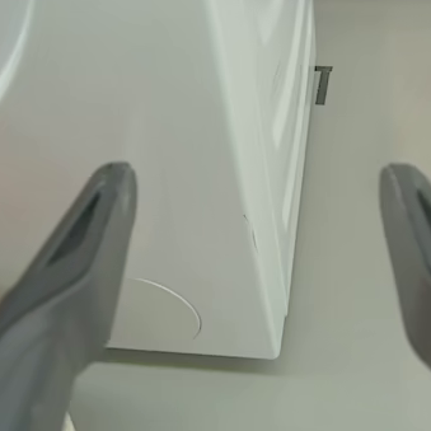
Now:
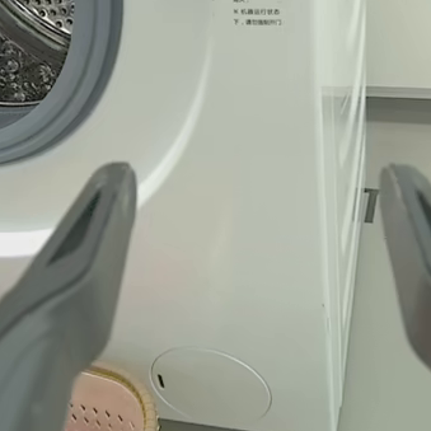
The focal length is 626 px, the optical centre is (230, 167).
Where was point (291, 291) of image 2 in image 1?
[201, 205]
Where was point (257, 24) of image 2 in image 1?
out of view
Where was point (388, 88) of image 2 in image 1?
out of view
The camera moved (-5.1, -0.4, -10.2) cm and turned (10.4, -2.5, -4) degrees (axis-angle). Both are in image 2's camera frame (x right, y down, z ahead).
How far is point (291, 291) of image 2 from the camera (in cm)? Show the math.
In image 1: (201, 205)
Lens distortion: small
With the camera's turn undone = (201, 205) rotated by (-10.4, 2.5, 4) degrees = (221, 320)
Disparity in x = 221 - 291 = -70 px
Pixels from centre = 221 - 230 = -9 px
Depth = (focal length × move right - pixels from centre × move ahead) / disparity = (626 × (-5.1) - (-9) × (-10.2)) / (-70) = (-3192.6 - 91.8) / (-70) = -3284.4 / (-70) = 46.9 cm
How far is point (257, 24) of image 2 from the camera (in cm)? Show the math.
In image 1: out of view, so can't triangulate
Estimated depth ≈ 36.4 cm
